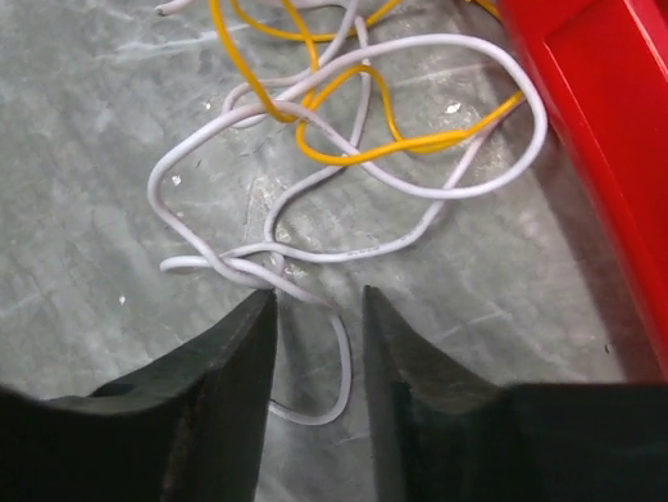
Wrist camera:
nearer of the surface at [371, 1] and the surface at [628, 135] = the surface at [628, 135]
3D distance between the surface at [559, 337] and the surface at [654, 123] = 67 mm
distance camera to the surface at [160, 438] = 58 mm
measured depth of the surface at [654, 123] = 96 mm
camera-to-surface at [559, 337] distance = 142 mm
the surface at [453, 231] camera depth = 147 mm
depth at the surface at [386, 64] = 149 mm
